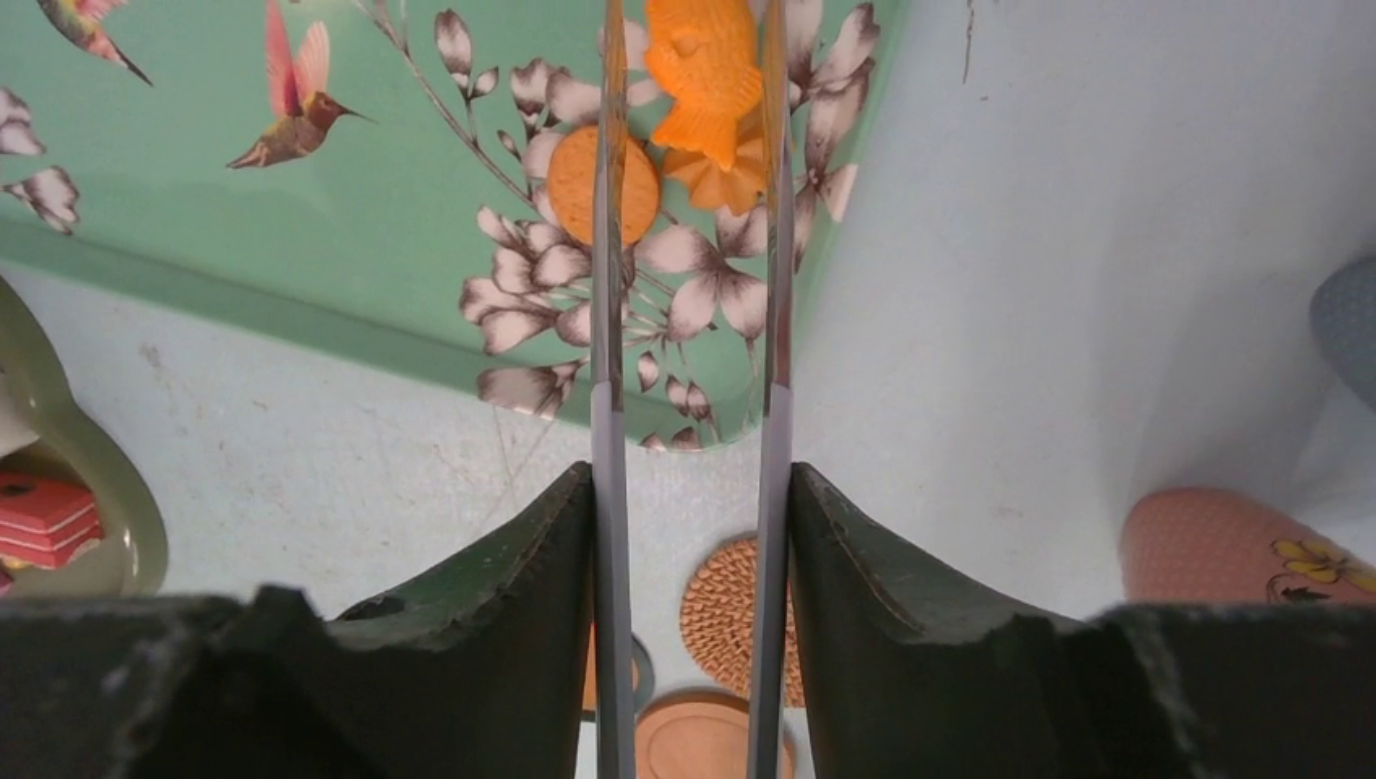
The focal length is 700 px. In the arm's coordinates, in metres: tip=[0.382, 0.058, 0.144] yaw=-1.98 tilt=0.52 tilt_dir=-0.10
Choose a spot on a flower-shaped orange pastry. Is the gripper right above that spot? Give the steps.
Flower-shaped orange pastry: pixel (719, 187)
Where the gripper would land: (752, 308)
Offset right in the image ≈ -0.011 m
Offset up in the image ≈ 0.045 m
Image right, in the arm's axes = (cos(yaw), sin(yaw)) = (cos(-1.98), sin(-1.98)) = (-0.398, -0.917)
Image up, in the arm's axes = (-sin(yaw), cos(yaw)) = (0.917, -0.398)
Move = offset right × image right + offset up × image up = -0.011 × (-0.398, -0.917) + 0.045 × (0.917, -0.398) = (0.046, -0.008) m
Target = tip + move = (0.382, 0.058) + (0.046, -0.008) = (0.428, 0.050) m
Length of the move = √(0.046² + (-0.008)²) = 0.047 m
Lined up (within 0.02 m)? 0.047 ≥ 0.02, so no
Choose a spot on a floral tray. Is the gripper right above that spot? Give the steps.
Floral tray: pixel (361, 236)
Where the gripper would land: (752, 308)
Offset right in the image ≈ -0.158 m
Offset up in the image ≈ 0.026 m
Image right, in the arm's axes = (cos(yaw), sin(yaw)) = (cos(-1.98), sin(-1.98)) = (-0.398, -0.917)
Image up, in the arm's axes = (-sin(yaw), cos(yaw)) = (0.917, -0.398)
Move = offset right × image right + offset up × image up = -0.158 × (-0.398, -0.917) + 0.026 × (0.917, -0.398) = (0.087, 0.135) m
Target = tip + move = (0.382, 0.058) + (0.087, 0.135) = (0.469, 0.193) m
Length of the move = √(0.087² + 0.135²) = 0.161 m
Lined up (within 0.02 m)? 0.161 ≥ 0.02, so no
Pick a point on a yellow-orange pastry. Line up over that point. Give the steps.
Yellow-orange pastry: pixel (700, 55)
Where the gripper would land: (752, 308)
Offset right in the image ≈ -0.015 m
Offset up in the image ≈ 0.087 m
Image right, in the arm's axes = (cos(yaw), sin(yaw)) = (cos(-1.98), sin(-1.98)) = (-0.398, -0.917)
Image up, in the arm's axes = (-sin(yaw), cos(yaw)) = (0.917, -0.398)
Move = offset right × image right + offset up × image up = -0.015 × (-0.398, -0.917) + 0.087 × (0.917, -0.398) = (0.086, -0.021) m
Target = tip + move = (0.382, 0.058) + (0.086, -0.021) = (0.468, 0.037) m
Length of the move = √(0.086² + (-0.021)²) = 0.089 m
Lined up already (within 0.02 m)? 0.089 ≥ 0.02, so no
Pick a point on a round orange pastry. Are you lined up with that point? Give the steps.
Round orange pastry: pixel (570, 179)
Where the gripper would land: (752, 308)
Offset right in the image ≈ -0.066 m
Offset up in the image ≈ 0.049 m
Image right, in the arm's axes = (cos(yaw), sin(yaw)) = (cos(-1.98), sin(-1.98)) = (-0.398, -0.917)
Image up, in the arm's axes = (-sin(yaw), cos(yaw)) = (0.917, -0.398)
Move = offset right × image right + offset up × image up = -0.066 × (-0.398, -0.917) + 0.049 × (0.917, -0.398) = (0.071, 0.041) m
Target = tip + move = (0.382, 0.058) + (0.071, 0.041) = (0.453, 0.099) m
Length of the move = √(0.071² + 0.041²) = 0.082 m
Lined up (within 0.02 m)? 0.082 ≥ 0.02, so no
